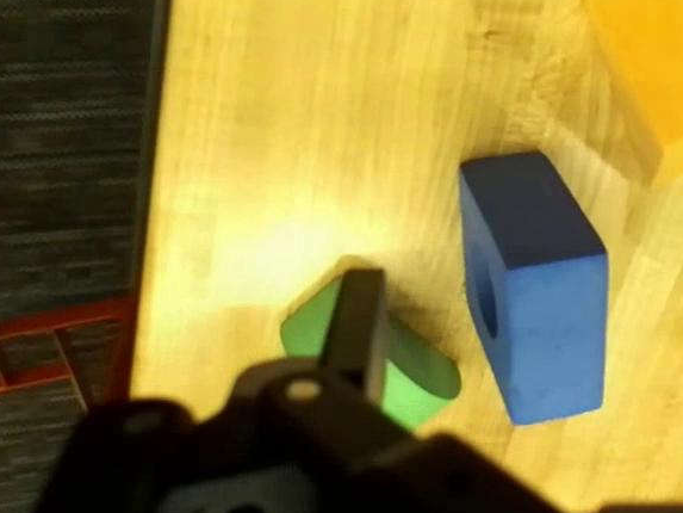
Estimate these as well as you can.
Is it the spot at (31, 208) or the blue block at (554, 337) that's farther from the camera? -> The spot at (31, 208) is farther.
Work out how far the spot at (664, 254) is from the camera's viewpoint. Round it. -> About 39 cm.
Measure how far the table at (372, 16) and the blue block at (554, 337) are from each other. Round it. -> The distance is about 13 cm.
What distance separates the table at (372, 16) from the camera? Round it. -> 32 cm.
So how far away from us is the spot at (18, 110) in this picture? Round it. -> The depth is 135 cm.
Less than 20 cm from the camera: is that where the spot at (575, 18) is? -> No.
